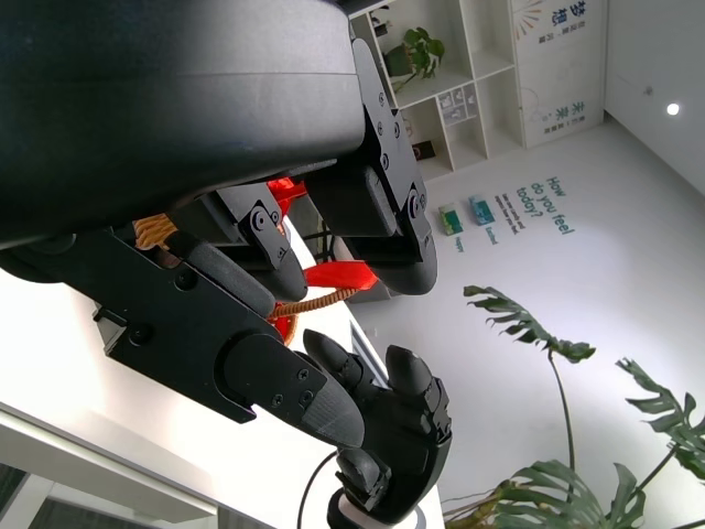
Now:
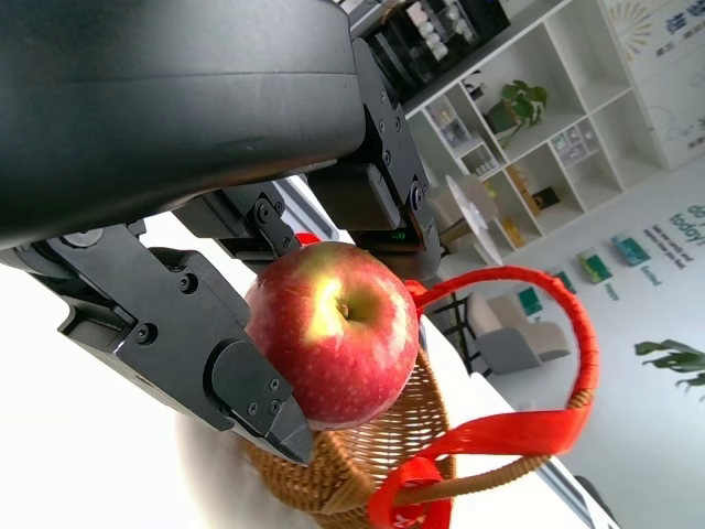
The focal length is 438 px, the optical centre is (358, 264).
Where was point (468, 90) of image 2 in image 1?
[374, 25]
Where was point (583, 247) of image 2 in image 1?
[445, 201]
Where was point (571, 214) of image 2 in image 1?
[441, 170]
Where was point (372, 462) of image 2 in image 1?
hidden
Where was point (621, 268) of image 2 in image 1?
[471, 225]
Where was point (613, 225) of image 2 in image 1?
[472, 187]
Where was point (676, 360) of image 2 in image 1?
[491, 303]
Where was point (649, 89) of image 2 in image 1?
[526, 71]
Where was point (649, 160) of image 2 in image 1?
[513, 135]
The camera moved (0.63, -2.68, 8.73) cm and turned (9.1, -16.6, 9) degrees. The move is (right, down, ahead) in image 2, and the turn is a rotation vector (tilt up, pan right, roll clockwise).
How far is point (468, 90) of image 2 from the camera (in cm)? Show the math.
In image 1: (374, 25)
Lens distortion: small
With the camera's turn undone = (374, 25) rotated by (-9.1, 16.6, -9) degrees = (468, 92)
Parallax in y = 92 − 90 = 2 px, too small to triangulate
Estimated depth ≈ 375.4 cm
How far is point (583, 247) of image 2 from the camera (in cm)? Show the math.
In image 1: (445, 201)
Lens distortion: small
With the camera's turn undone = (445, 201) rotated by (-9.1, 16.6, -9) degrees = (580, 244)
Parallax in x = 580 − 583 = -3 px, too small to triangulate
Estimated depth ≈ 363.8 cm
